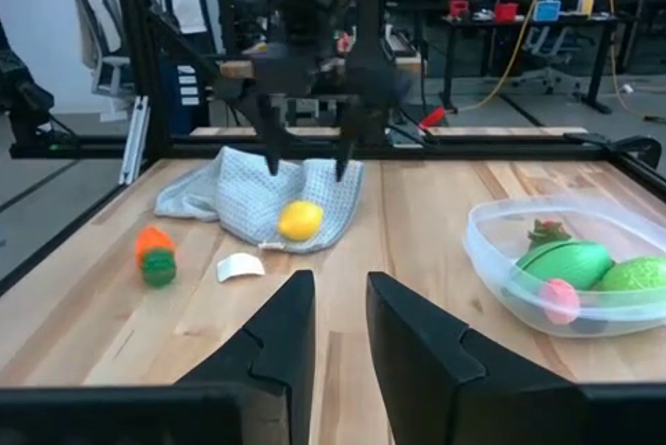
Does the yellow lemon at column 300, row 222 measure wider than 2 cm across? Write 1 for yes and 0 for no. 1
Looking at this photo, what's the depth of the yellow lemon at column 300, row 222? Approximately 48.4 cm.
